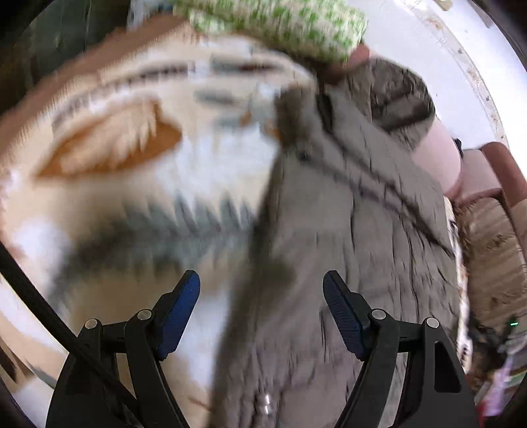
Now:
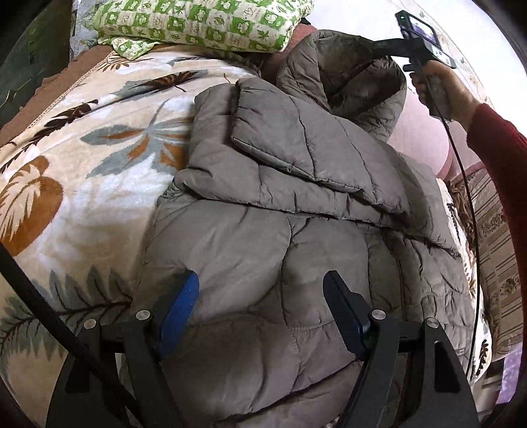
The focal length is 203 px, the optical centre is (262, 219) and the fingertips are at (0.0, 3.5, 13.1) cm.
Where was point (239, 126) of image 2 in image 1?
[336, 125]
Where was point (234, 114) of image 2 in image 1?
[329, 116]
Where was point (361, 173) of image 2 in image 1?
[394, 172]
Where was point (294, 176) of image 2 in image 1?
[359, 164]
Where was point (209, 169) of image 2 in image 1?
[320, 147]
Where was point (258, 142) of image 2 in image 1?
[346, 137]
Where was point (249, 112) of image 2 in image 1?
[340, 117]
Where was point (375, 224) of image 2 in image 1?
[398, 210]
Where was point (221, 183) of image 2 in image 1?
[326, 157]
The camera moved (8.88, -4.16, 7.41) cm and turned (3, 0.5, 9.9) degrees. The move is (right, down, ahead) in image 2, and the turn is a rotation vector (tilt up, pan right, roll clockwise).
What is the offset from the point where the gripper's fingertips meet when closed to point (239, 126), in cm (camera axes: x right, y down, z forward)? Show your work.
Same point in image 1: (336, 125)
Lens distortion: too large to triangulate
Estimated depth ~ 15.3 cm
Right of the camera ~ -1.9 cm
Down from the camera ~ -7.6 cm
Offset = (right, down, depth) - fingertips = (-1.9, -7.6, 15.3) - (0.0, 3.5, 13.1) = (-1.9, -11.1, 2.2) cm
Between the fingers? no
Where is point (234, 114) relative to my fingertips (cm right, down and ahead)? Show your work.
Same point in image 1: (329, 116)
Lens distortion: too large to triangulate
Estimated depth ~ 16.5 cm
Right of the camera ~ -2.5 cm
Down from the camera ~ -9.5 cm
Offset = (right, down, depth) - fingertips = (-2.5, -9.5, 16.5) - (0.0, 3.5, 13.1) = (-2.5, -13.0, 3.4) cm
Between the fingers? no
